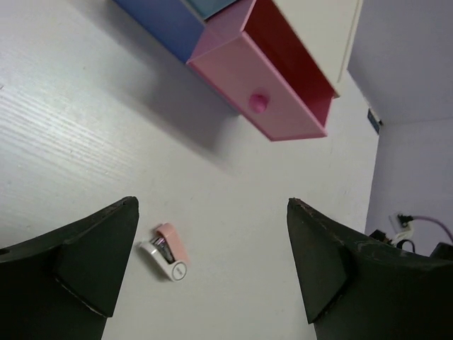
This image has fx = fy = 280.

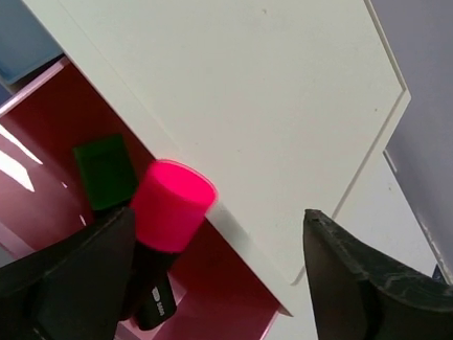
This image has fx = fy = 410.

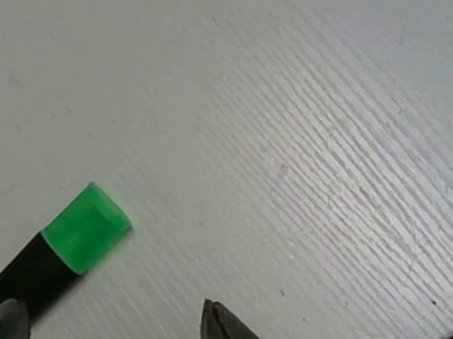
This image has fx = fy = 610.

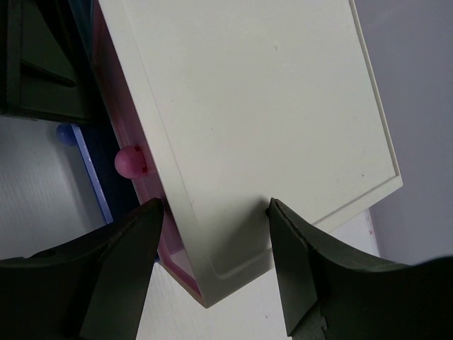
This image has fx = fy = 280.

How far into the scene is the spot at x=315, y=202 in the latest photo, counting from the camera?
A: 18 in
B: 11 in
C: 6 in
C
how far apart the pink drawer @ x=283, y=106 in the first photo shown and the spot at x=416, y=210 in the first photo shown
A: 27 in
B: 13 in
A
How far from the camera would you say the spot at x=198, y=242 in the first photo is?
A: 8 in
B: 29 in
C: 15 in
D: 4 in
C
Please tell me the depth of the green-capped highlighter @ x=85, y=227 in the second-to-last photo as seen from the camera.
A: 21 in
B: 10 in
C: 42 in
B
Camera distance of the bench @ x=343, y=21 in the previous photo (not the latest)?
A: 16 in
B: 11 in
B
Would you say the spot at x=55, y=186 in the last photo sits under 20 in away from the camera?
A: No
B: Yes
B
